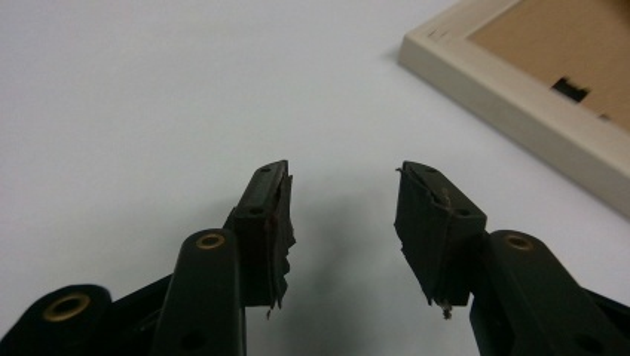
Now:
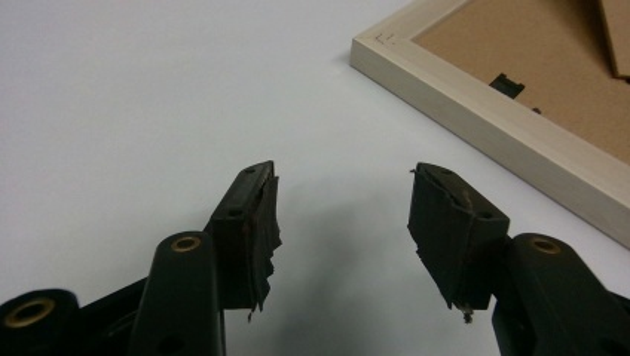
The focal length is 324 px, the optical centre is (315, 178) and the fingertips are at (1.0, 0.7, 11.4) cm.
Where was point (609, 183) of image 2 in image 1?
out of view
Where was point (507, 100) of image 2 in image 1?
[570, 104]
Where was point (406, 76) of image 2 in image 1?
[460, 76]
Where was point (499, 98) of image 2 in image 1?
[562, 102]
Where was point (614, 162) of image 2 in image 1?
out of view
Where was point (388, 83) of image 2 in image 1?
[441, 84]
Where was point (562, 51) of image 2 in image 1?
[625, 54]
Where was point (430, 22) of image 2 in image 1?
[485, 21]
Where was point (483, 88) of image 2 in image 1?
[544, 91]
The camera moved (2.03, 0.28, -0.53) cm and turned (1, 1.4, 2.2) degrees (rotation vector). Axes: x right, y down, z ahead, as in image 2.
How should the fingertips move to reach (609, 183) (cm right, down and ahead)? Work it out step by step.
Match in image 1: out of view, so can't triangulate
Depth by eye ≈ 14.0 cm
Right of the camera ≈ 12.9 cm
Down from the camera ≈ 0.2 cm
Offset = (right, down, depth) - fingertips = (12.9, 0.2, 14.0) - (1.0, 0.7, 11.4) = (11.9, -0.5, 2.6) cm
Between the fingers? no
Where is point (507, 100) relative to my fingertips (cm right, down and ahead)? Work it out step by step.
Match in image 1: (570, 104)
Lens distortion: small
Corrected for the turn = (570, 104) rotated by (-1, -1.4, -2.2) degrees = (554, 102)
Disparity in x = 554 - 507 = 47 px
Pixels from centre = 554 - 315 = 239 px
Depth = (focal length * move right - pixels from centre * move ahead) / disparity = (324 * 2.03 - 239 * (-0.53)) / 47 = (657.72 - (-126.67)) / 47 = 784.39 / 47 = 16.7 cm
Right of the camera = (x - centre x) * depth / focal length = (507 - 315) * 16.7 / 324 = 9.9 cm
Down from the camera = (y - centre y) * depth / focal length = (100 - 178) * 16.7 / 324 = -4.0 cm
Offset = (right, down, depth) - fingertips = (9.9, -4.0, 16.7) - (1.0, 0.7, 11.4) = (8.9, -4.7, 5.3) cm
Between the fingers? no
